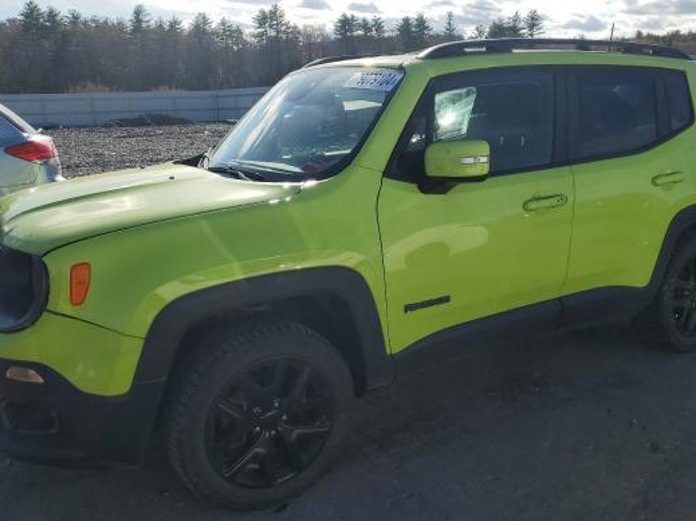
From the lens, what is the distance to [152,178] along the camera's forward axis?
3553mm

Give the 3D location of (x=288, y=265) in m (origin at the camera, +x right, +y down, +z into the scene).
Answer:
(-0.23, 0.02, 2.74)

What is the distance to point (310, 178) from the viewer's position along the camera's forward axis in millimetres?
3044

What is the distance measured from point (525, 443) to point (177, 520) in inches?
65.6

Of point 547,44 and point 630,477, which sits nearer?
point 630,477

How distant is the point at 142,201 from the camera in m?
2.96

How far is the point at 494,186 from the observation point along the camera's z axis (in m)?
3.30

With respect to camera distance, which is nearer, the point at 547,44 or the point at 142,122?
the point at 547,44

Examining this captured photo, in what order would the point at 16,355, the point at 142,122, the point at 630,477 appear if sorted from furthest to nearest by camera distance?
the point at 142,122, the point at 630,477, the point at 16,355

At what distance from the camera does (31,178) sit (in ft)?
20.7

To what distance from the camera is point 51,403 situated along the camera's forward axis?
255cm

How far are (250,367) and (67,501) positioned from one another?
1091 millimetres

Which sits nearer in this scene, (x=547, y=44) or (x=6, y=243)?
(x=6, y=243)

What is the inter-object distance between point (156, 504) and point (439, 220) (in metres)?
1.74

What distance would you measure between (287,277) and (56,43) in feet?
255

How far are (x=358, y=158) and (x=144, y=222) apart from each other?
947 mm

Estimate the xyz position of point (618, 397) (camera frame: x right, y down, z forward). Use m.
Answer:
(1.53, 0.77, 3.91)

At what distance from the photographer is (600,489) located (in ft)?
9.84

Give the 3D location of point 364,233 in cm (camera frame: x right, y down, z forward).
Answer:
(7, -11, 293)

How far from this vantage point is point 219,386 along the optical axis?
2.70 m

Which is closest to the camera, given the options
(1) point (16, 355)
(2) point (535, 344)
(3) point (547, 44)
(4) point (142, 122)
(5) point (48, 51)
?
(1) point (16, 355)

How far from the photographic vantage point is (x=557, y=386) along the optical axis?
4080mm

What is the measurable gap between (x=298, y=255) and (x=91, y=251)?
755 millimetres
